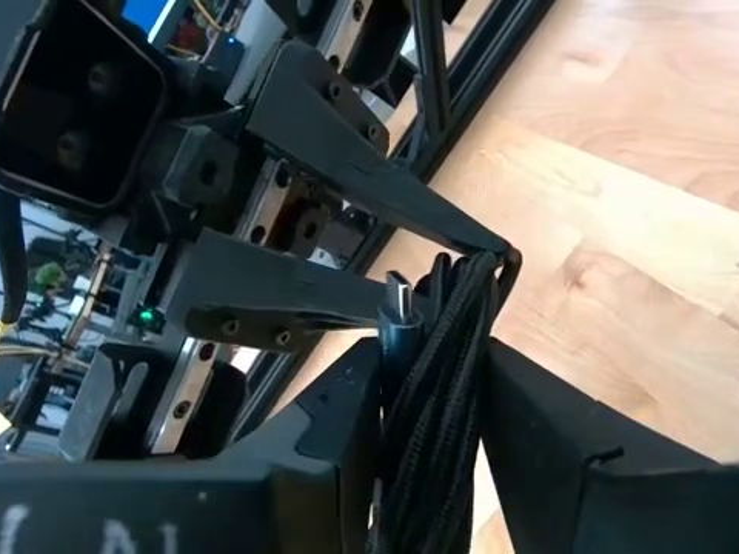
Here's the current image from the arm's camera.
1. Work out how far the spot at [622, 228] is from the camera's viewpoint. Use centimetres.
approximately 28.6 cm
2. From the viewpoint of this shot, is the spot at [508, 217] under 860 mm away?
yes
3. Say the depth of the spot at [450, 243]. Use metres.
approximately 0.128 m
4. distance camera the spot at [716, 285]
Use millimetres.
approximately 230 mm
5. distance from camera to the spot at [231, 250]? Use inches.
approximately 5.3 in
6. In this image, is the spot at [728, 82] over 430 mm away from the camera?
no
